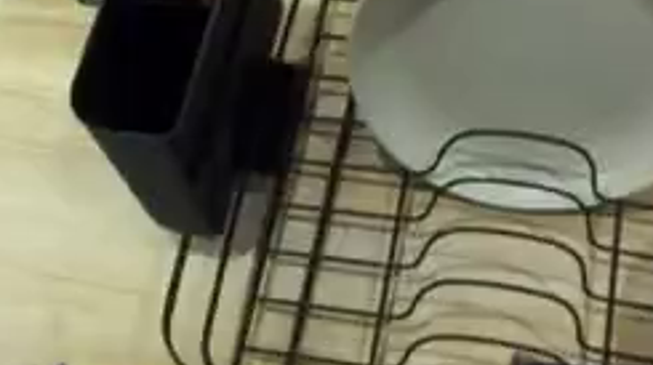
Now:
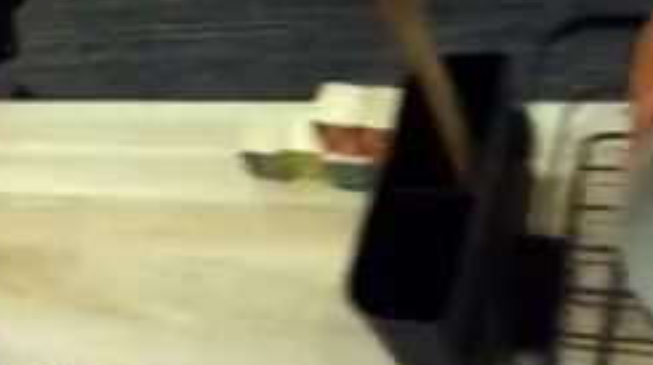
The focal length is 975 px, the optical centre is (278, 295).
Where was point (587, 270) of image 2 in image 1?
[323, 99]
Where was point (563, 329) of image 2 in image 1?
[298, 156]
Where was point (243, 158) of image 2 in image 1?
out of view
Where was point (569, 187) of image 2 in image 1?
[313, 16]
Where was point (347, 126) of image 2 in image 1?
out of view
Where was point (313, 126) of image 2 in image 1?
out of view
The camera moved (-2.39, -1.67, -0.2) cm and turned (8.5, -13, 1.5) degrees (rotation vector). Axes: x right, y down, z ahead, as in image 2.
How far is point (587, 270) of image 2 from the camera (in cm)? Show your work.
Same point in image 1: (323, 99)
Lens distortion: small
With the camera's turn undone = (323, 99) rotated by (-8.5, 13, -1.5) degrees = (545, 238)
Parallax in x = 545 - 587 = -42 px
Pixels from centre = 545 - 278 = 267 px
Depth = (focal length * move right - pixels from centre * move ahead) / parallax = (975 * (-2.39) - 267 * (-0.2)) / (-42) = (-2330.25 - (-53.4)) / (-42) = -2276.85 / (-42) = 54.2 cm
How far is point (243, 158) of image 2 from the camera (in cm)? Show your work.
Same point in image 1: out of view, so can't triangulate
Depth ≈ 63.5 cm
